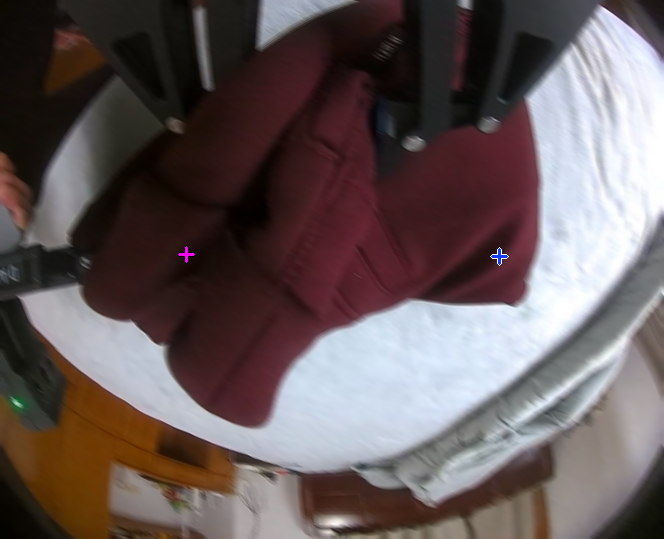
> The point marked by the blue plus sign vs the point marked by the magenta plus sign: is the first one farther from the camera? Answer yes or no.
Yes
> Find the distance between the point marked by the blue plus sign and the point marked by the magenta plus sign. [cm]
Best guess: 18.9cm.
